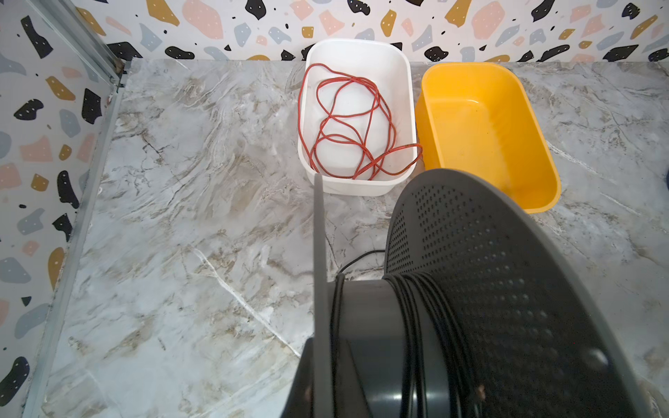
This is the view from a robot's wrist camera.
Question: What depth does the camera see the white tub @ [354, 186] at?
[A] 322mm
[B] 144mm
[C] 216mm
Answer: [A] 322mm

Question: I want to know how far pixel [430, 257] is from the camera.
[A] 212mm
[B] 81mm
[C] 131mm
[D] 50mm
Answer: [C] 131mm

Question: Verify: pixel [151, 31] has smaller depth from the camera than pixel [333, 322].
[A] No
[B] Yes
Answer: [A] No

